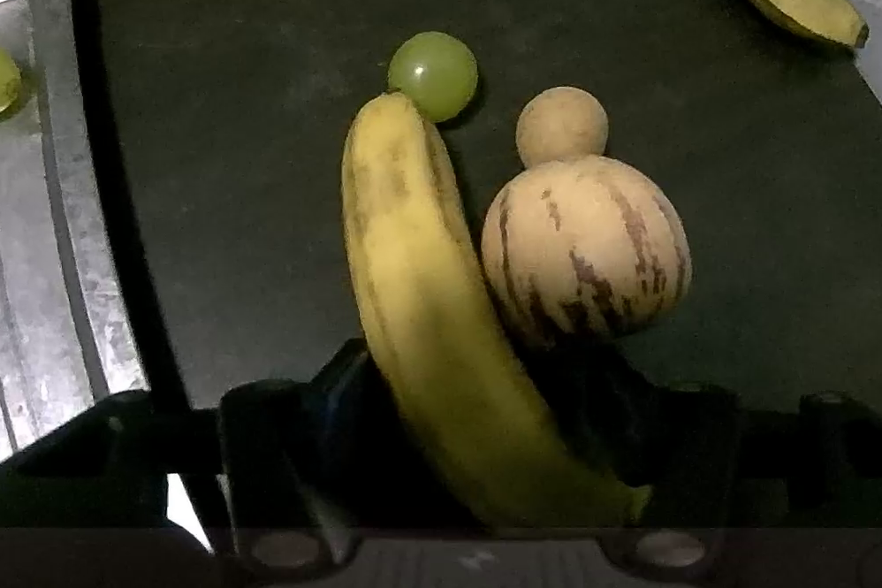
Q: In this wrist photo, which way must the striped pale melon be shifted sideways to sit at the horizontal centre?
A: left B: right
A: A
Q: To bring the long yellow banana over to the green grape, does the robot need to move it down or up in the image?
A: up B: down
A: A
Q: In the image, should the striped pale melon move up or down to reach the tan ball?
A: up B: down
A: A
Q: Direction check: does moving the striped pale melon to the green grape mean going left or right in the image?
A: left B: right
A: A
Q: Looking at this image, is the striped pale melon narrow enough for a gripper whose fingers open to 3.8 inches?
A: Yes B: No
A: A
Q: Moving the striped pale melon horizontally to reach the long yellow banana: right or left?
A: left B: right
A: A
